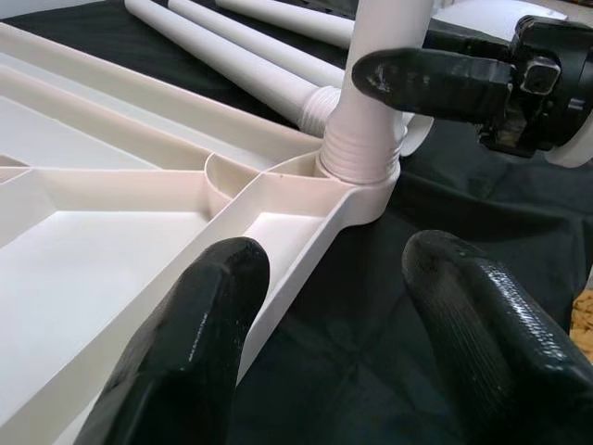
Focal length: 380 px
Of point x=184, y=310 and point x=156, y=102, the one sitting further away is point x=156, y=102.
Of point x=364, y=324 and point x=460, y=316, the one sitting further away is point x=364, y=324.
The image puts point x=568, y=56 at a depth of 151mm.
